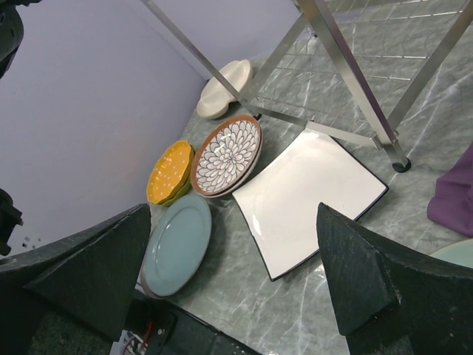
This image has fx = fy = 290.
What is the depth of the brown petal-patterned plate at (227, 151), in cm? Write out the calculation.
True size ≈ 20.1 cm
Edge pixels: (200, 194), (255, 120)
Size in pixels = √((255 - 200)² + (194 - 120)²) = 92 px
Distance from the camera = focal length · true size / size in pixels = 290 · 20.1 / 92 = 63.4 cm
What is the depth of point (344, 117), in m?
0.531
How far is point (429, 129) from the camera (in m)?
0.413
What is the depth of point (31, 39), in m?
0.715
